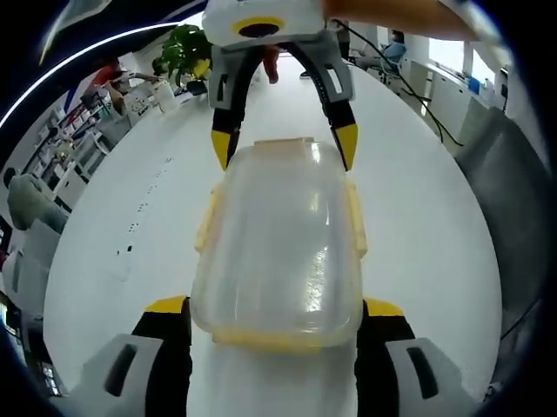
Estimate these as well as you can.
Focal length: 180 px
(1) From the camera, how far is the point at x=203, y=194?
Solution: 26 cm
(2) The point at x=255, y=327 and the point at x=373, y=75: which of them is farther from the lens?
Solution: The point at x=373, y=75
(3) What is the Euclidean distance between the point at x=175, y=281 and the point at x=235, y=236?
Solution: 13 cm
